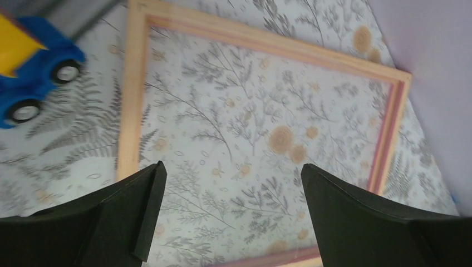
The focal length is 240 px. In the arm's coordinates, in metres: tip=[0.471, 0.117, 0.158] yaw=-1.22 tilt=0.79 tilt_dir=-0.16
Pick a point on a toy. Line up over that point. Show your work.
Toy: at (42, 58)
Going straight down, the gripper lands at: (179, 129)
Error right in the image ≈ -0.114 m
Error up in the image ≈ 0.072 m
Image right, in the arm's axes = (cos(yaw), sin(yaw)) = (cos(-1.22), sin(-1.22)) = (0.344, -0.939)
Image up, in the arm's axes = (-sin(yaw), cos(yaw)) = (0.939, 0.344)
Move = error right * image right + error up * image up = -0.114 * (0.344, -0.939) + 0.072 * (0.939, 0.344) = (0.028, 0.132) m
Target = tip + move = (0.471, 0.117) + (0.028, 0.132) = (0.499, 0.249) m
Distance to move = sqrt(0.028^2 + 0.132^2) = 0.135 m
Lined up to begin with (within 0.02 m)? 0.135 >= 0.02, so no
